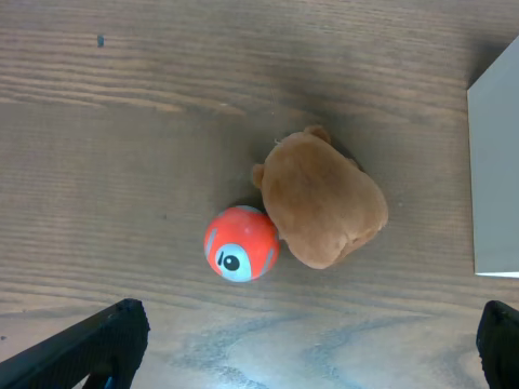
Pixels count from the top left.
Do you disagree or agree: the gripper isn't to the left of the orange ball in the wrist camera image. Answer: agree
After mirroring the image horizontally, which of the two has the larger x coordinate, the orange ball or the brown plush toy? Answer: the orange ball
